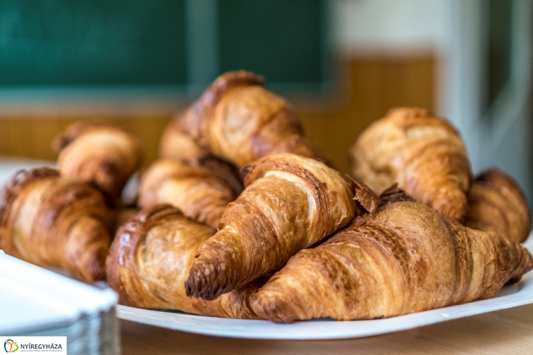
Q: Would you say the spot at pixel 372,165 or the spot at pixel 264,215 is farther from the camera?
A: The spot at pixel 372,165.
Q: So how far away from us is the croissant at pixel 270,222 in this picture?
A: 465mm.
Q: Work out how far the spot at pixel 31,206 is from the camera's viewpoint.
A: 579mm.
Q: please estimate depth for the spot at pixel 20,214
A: 579mm.
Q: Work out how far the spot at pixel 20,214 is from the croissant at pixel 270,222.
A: 197mm.
